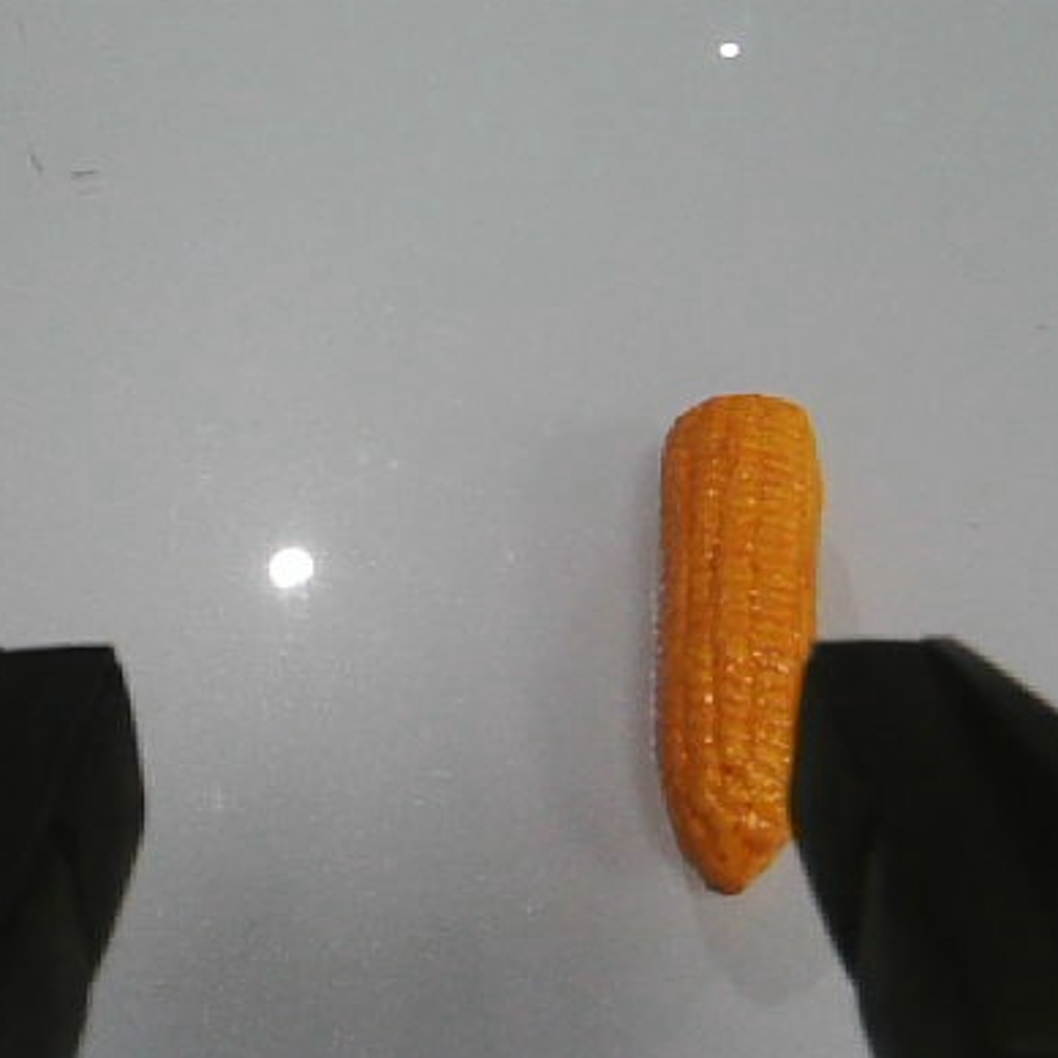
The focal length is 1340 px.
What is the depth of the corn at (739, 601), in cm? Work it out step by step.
Physical size ≈ 13.1 cm
Opposite edges: (730, 893), (746, 396)
Apparent size = √((746 − 730)² + (893 − 396)²) = 497 px
Depth = focal length × physical size ÷ apparent size = 1340 × 13.1 ÷ 497 = 35.3 cm
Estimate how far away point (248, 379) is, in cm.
44.6
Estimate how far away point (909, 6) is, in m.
0.546
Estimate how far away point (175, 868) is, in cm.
34.5
